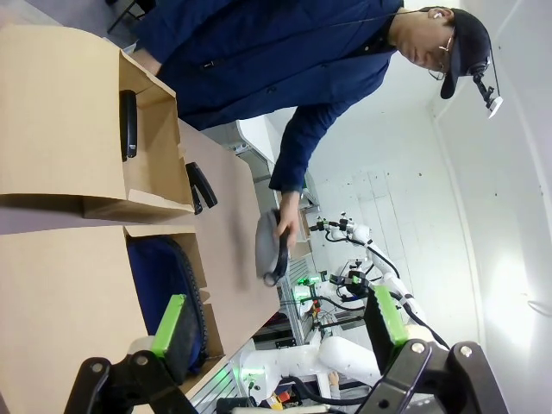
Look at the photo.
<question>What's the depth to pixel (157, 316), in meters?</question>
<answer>0.440</answer>
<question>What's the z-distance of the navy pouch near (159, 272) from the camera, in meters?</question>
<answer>0.438</answer>
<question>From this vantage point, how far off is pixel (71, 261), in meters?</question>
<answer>0.261</answer>
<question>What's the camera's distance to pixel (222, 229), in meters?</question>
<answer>0.839</answer>
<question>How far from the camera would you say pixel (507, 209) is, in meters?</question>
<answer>2.347</answer>
